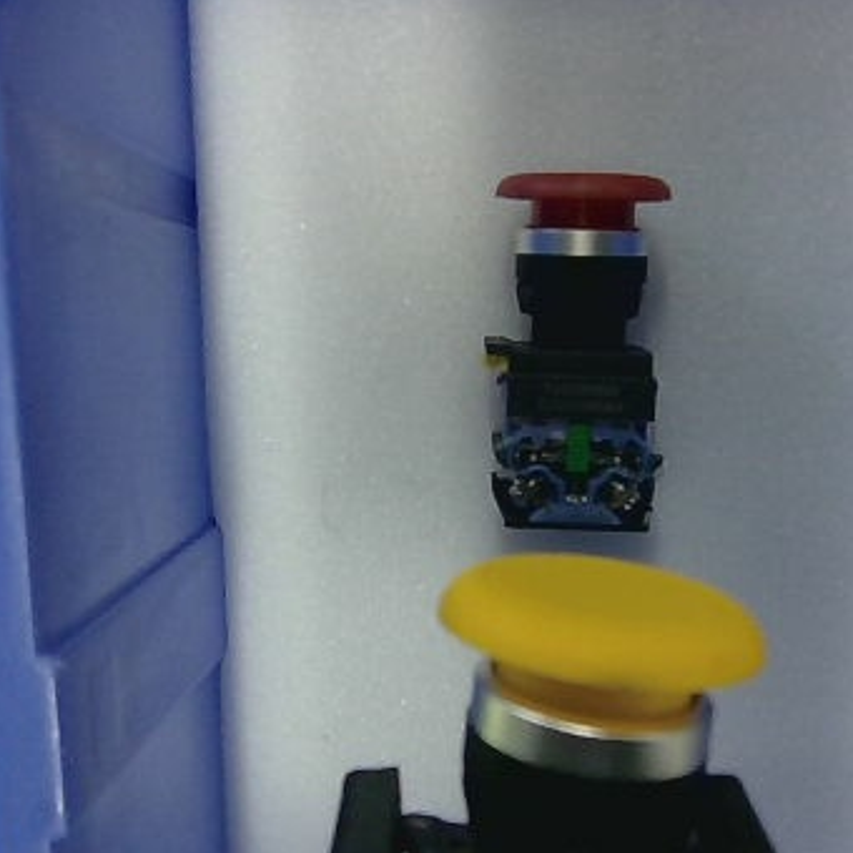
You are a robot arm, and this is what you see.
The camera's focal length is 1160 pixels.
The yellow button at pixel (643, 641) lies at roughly 145 mm from the camera.
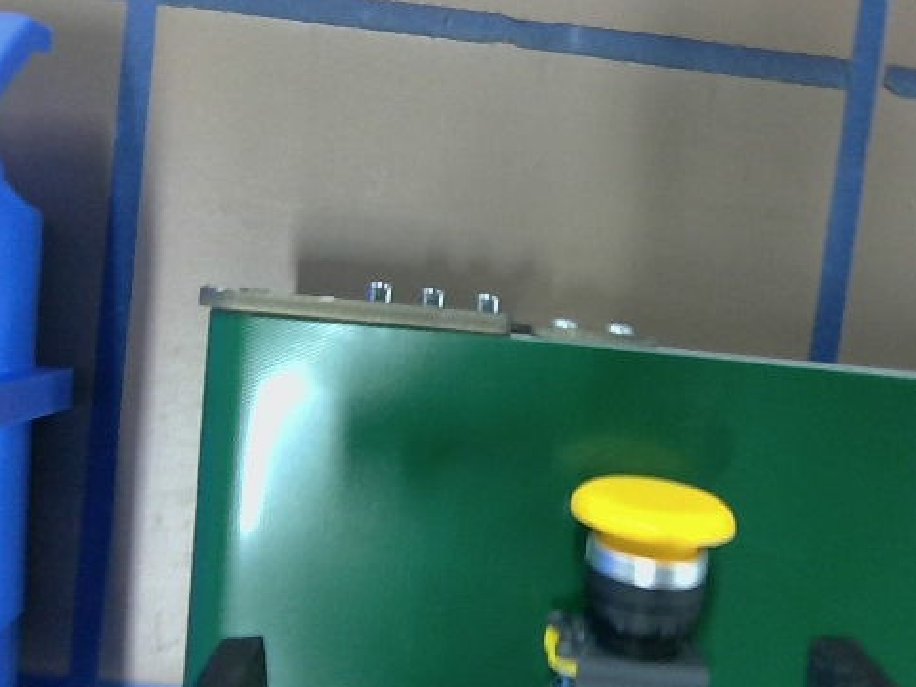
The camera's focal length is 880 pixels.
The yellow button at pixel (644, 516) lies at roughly 228 mm from the camera.
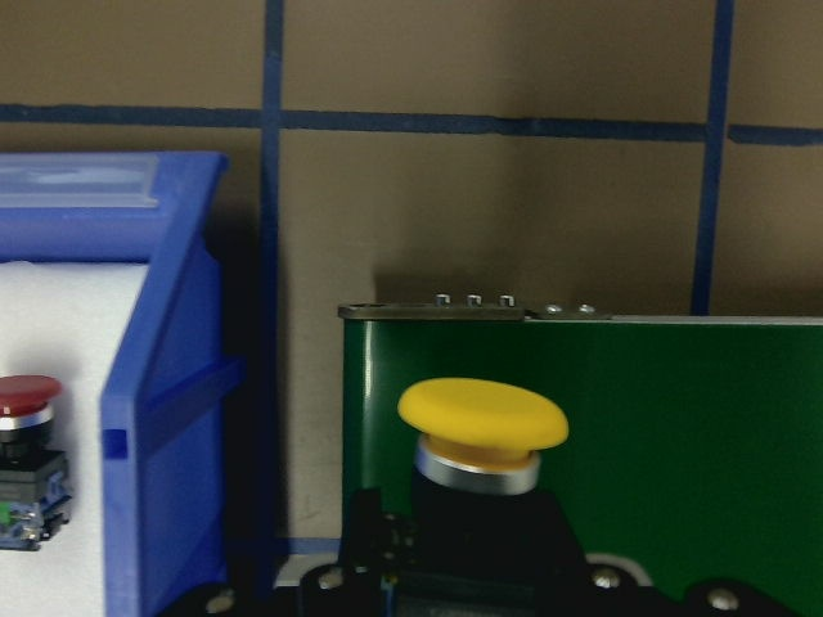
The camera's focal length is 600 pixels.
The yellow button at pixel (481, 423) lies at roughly 144 mm from the camera.
